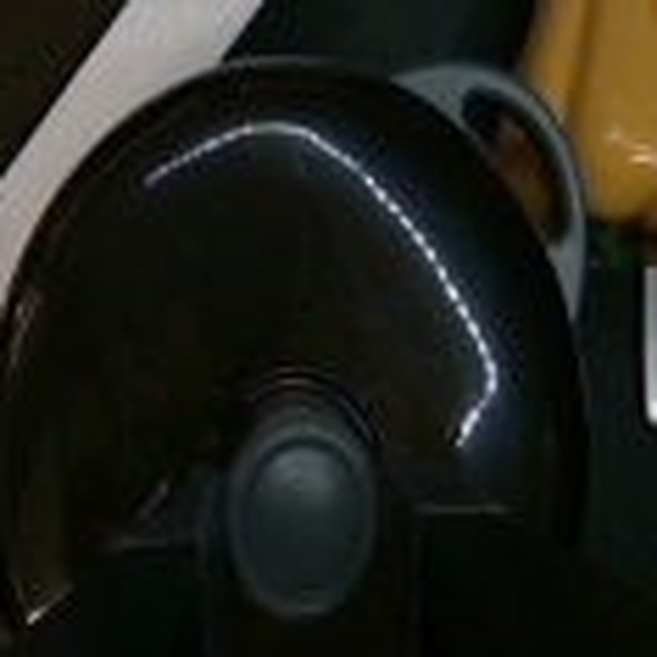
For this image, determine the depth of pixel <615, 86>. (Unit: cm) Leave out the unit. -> 18.9
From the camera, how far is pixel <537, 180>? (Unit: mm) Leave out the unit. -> 199
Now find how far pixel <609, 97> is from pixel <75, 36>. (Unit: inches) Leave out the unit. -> 4.4
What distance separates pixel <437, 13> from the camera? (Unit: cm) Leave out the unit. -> 22.4
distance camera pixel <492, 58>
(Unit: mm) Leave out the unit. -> 226
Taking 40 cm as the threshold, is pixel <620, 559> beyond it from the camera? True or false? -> false
